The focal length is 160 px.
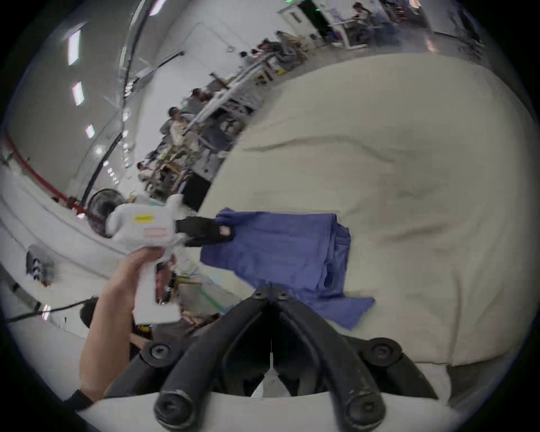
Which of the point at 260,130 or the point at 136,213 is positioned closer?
the point at 136,213

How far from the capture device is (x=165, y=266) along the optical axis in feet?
0.753

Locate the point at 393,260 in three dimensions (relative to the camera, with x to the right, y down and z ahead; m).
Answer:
(0.222, 0.079, 0.226)

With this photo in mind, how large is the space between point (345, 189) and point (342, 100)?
0.444 m

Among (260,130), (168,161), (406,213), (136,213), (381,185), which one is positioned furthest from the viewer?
(168,161)

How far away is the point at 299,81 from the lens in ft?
2.816

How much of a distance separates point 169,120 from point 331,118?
2.679 m

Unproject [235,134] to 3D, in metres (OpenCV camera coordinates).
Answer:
(-0.603, -1.411, 2.509)

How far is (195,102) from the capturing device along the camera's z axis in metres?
1.676

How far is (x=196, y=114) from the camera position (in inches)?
67.88

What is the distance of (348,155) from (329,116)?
238mm

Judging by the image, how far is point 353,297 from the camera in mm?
240

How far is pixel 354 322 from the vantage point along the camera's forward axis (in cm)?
21.6

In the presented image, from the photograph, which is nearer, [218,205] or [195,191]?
[218,205]

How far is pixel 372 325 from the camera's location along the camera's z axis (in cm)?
19.7

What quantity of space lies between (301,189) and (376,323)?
362 mm

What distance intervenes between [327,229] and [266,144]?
0.500m

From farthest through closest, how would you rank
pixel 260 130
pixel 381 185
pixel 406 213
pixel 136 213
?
pixel 260 130 → pixel 381 185 → pixel 406 213 → pixel 136 213

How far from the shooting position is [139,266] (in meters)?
0.182

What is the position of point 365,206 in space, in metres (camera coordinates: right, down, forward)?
(0.202, -0.020, 0.301)

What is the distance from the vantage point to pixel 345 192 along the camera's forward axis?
34.4 centimetres

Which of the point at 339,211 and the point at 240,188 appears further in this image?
the point at 240,188

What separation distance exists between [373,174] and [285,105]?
0.718 meters
